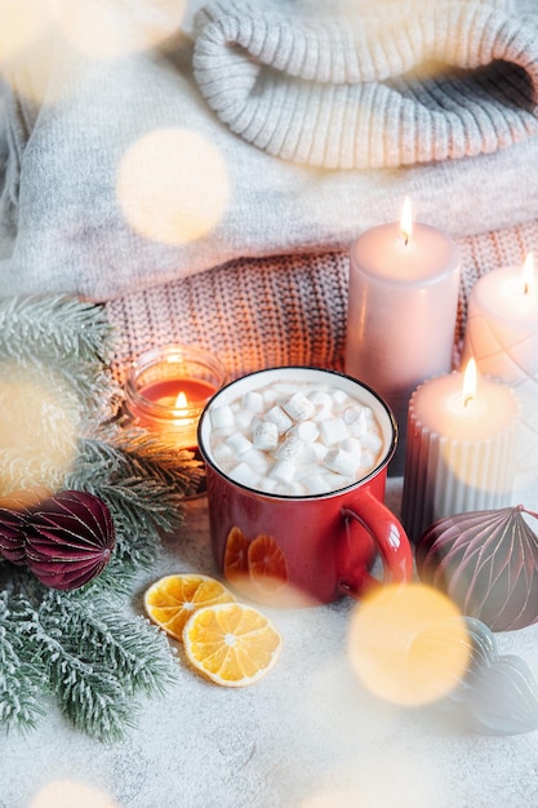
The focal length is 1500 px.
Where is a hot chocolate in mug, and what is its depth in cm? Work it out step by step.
Location: (301, 485)
Opposite edges: (272, 369), (329, 602)
Apparent span = √((329 - 272)² + (602 - 369)²) = 240 px
True span ≈ 10.8 cm
Depth = focal length · true span / apparent span = 1500 · 10.8 / 240 = 67.5 cm
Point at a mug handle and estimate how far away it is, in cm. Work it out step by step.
Location: (382, 542)
Opposite edges: (368, 489), (377, 586)
Apparent span = √((377 - 368)² + (586 - 489)²) = 97 px
True span ≈ 4.2 cm
Depth = focal length · true span / apparent span = 1500 · 4.2 / 97 = 64.9 cm
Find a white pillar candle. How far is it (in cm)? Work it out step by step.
Location: (400, 311)
Opposite edges: (390, 471), (408, 208)
Apparent span = √((408 - 390)² + (471 - 208)²) = 264 px
True span ≈ 12.8 cm
Depth = focal length · true span / apparent span = 1500 · 12.8 / 264 = 72.7 cm
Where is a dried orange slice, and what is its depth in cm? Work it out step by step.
Location: (231, 643)
Opposite edges: (183, 631), (279, 655)
Apparent span = √((279 - 183)² + (655 - 631)²) = 99 px
True span ≈ 4.4 cm
Depth = focal length · true span / apparent span = 1500 · 4.4 / 99 = 66.7 cm
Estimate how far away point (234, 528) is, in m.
0.68
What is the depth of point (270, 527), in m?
0.67
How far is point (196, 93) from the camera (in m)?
0.74
